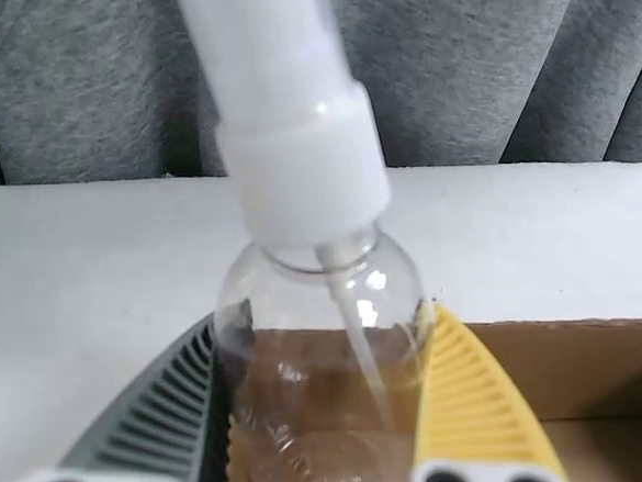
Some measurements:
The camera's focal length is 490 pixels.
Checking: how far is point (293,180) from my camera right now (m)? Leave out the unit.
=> 0.080
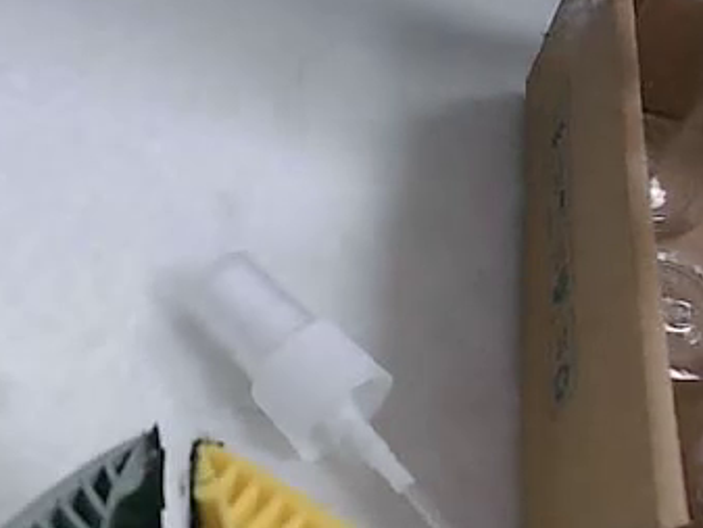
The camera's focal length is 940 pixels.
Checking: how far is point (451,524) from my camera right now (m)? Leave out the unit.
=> 0.188
